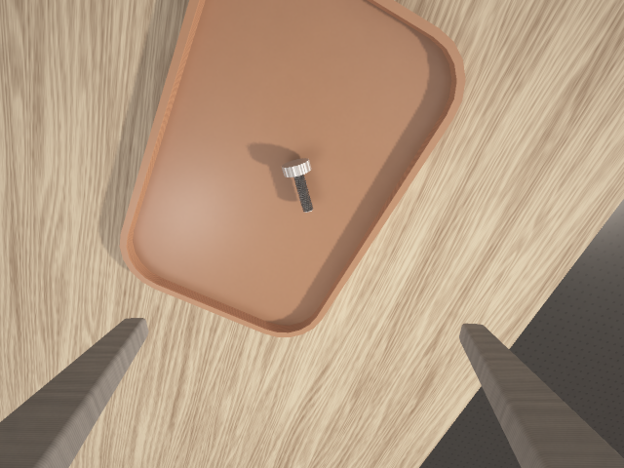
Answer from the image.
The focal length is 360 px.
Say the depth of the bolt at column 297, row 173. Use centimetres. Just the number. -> 23.3
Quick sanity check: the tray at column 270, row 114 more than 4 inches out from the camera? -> Yes
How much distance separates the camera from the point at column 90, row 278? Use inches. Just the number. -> 11.9
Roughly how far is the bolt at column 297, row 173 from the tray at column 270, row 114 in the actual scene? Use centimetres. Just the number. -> 4.3
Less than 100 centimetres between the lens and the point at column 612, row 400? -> No
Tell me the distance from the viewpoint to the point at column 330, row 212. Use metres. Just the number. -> 0.264
